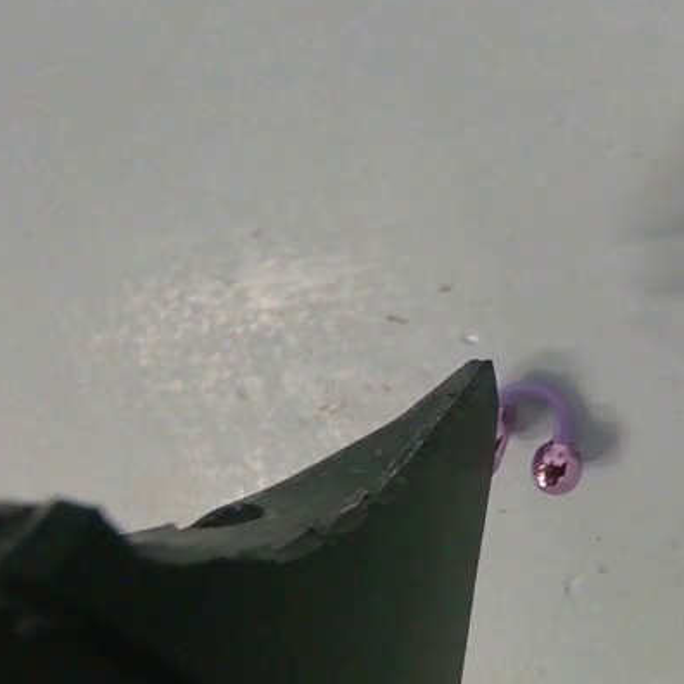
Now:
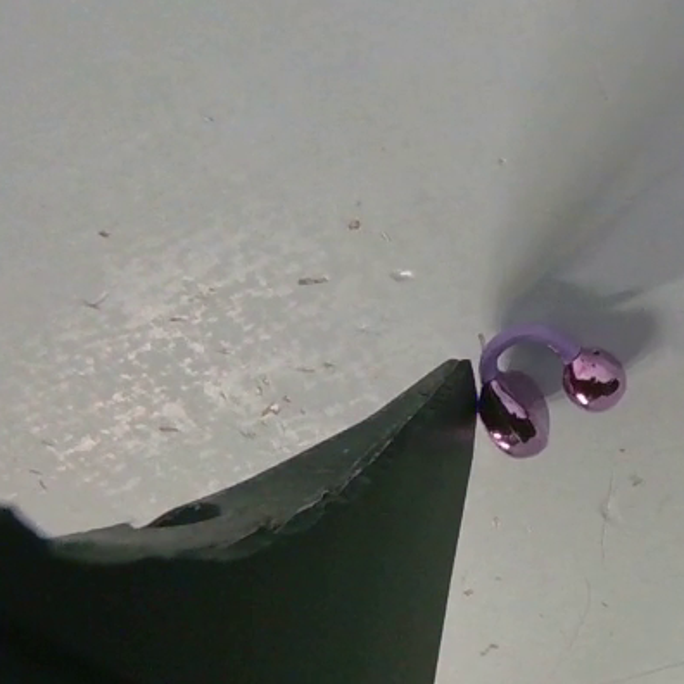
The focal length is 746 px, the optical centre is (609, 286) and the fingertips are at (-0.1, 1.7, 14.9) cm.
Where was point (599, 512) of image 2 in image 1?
[564, 586]
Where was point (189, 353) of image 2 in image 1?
[282, 342]
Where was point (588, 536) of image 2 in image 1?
[548, 604]
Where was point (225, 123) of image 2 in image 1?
[376, 183]
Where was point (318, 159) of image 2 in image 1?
[435, 230]
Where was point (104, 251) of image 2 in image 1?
[250, 245]
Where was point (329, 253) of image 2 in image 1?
[418, 302]
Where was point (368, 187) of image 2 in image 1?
[467, 264]
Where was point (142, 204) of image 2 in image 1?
[292, 221]
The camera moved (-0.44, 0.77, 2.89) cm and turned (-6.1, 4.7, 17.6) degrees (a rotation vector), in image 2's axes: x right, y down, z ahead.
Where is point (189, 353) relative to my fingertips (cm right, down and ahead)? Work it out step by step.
Match in image 1: (282, 342)
Lens distortion: too large to triangulate
Depth ≈ 16.4 cm
Right of the camera = (x − centre x) × depth ÷ focal length = (189 − 609) × 16.4 ÷ 746 = -9.2 cm
Down from the camera = (y − centre y) × depth ÷ focal length = (353 − 286) × 16.4 ÷ 746 = 1.5 cm
From the fingertips = (right, down, depth) − fingertips = (-9.2, 1.5, 16.4) − (-0.1, 1.7, 14.9) = (-9.1, -0.2, 1.5) cm
Between the fingers? no
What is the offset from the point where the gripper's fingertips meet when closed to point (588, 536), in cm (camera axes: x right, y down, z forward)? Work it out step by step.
Match in image 1: (548, 604)
Lens distortion: small
Without the rotation = (548, 604) rotated by (6.1, -4.7, -17.6) degrees = (575, 529)
Parallax in x = 575 − 588 = -13 px
Pixels from centre = 575 − 609 = -34 px
Depth = (focal length × move right − pixels from centre × move ahead) ÷ parallax = (746 × (-0.44) − (-34) × 2.89) ÷ (-13) = (-328.24 − (-98.26)) ÷ (-13) = -229.98 ÷ (-13) = 17.7 cm
Right of the camera = (x − centre x) × depth ÷ focal length = (588 − 609) × 17.7 ÷ 746 = -0.5 cm
Down from the camera = (y − centre y) × depth ÷ focal length = (536 − 286) × 17.7 ÷ 746 = 5.9 cm
From the fingertips = (right, down, depth) − fingertips = (-0.5, 5.9, 17.7) − (-0.1, 1.7, 14.9) = (-0.4, 4.2, 2.8) cm
Between the fingers? no
